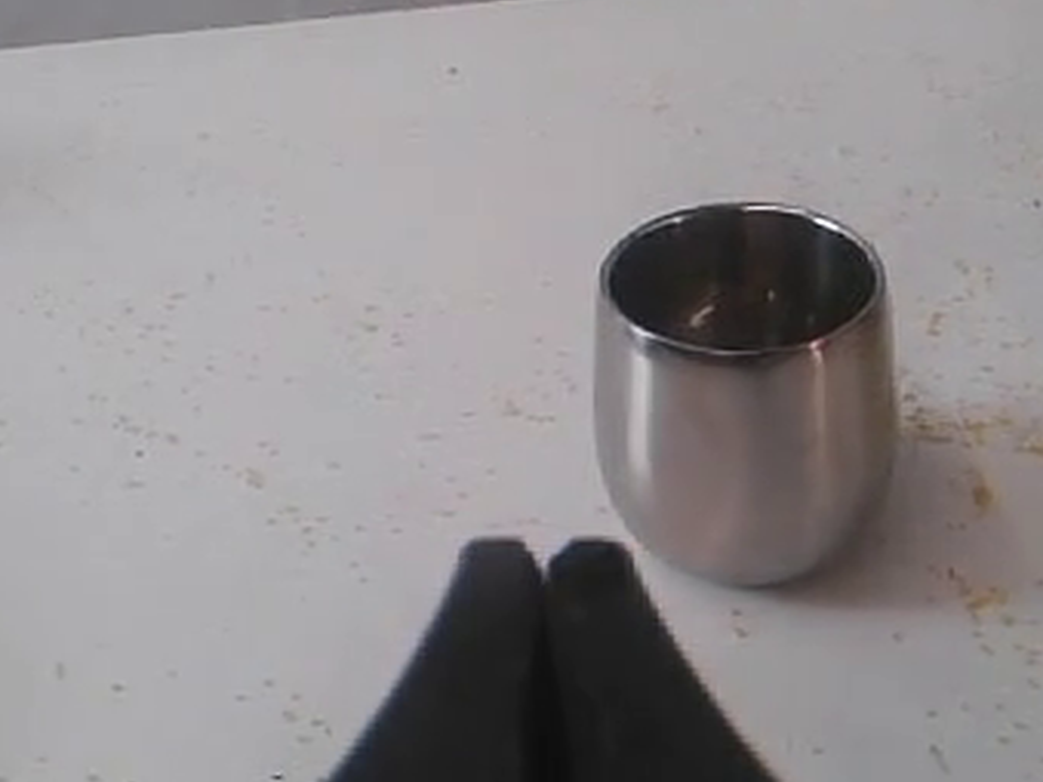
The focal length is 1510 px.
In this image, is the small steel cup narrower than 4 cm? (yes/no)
No
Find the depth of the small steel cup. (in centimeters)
33.3 cm
